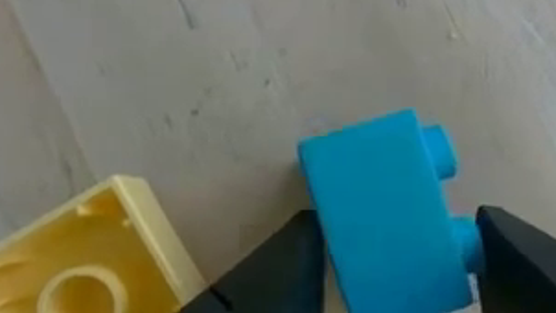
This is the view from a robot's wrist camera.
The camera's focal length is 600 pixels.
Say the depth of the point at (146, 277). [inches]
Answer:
About 4.1 inches.
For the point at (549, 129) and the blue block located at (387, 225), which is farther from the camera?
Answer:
I'd go with the point at (549, 129).
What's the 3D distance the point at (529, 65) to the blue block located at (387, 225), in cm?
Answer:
Straight line: 5.7 centimetres.
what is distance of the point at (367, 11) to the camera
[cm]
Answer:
The depth is 12.5 centimetres.
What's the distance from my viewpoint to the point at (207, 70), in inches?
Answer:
It's roughly 4.9 inches from the lens.
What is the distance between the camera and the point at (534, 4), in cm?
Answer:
I'd estimate 12.4 centimetres.
